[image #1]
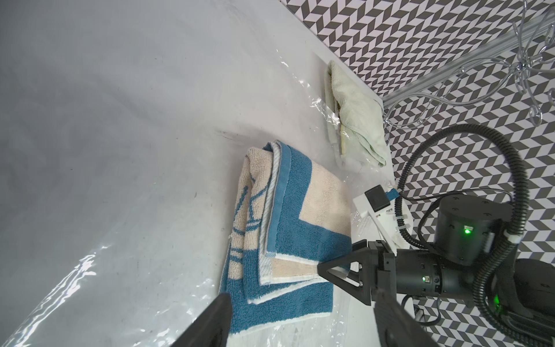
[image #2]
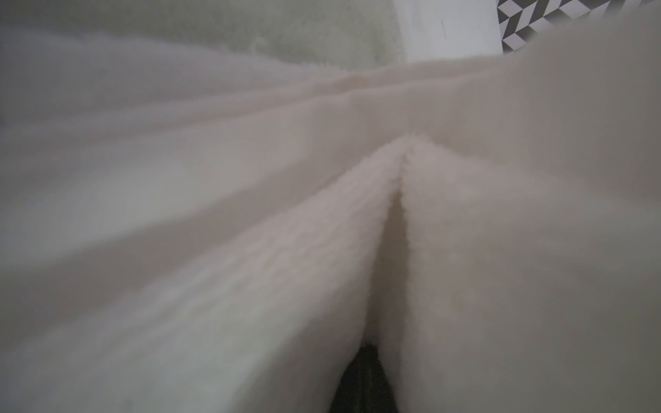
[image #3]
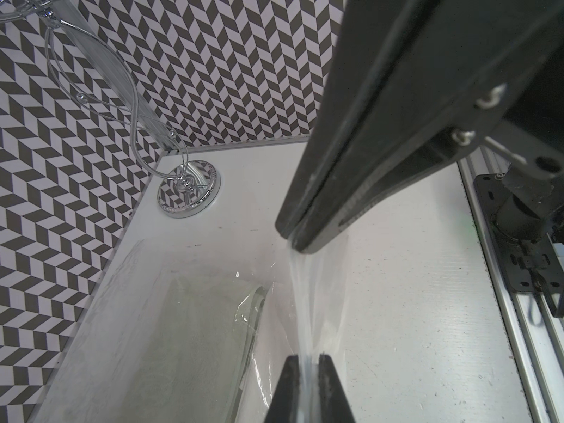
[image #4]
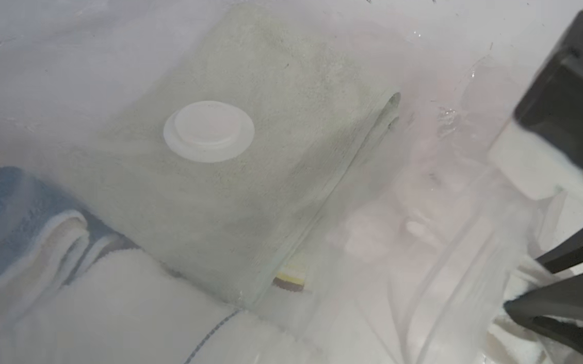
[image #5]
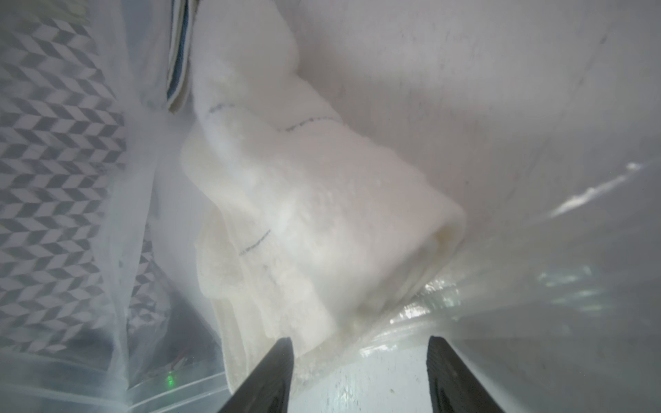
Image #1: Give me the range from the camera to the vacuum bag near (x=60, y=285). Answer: 144 mm
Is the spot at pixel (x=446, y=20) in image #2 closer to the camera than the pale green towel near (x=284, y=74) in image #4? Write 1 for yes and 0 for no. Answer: 1
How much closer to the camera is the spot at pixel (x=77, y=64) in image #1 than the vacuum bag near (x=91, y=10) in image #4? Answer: 209 mm
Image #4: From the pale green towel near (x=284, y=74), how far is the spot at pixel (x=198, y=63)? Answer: 76 mm
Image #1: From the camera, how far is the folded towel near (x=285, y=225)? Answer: 231 mm
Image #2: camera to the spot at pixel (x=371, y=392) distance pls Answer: 66 mm
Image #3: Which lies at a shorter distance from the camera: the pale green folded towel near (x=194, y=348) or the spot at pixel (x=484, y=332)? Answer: the spot at pixel (x=484, y=332)
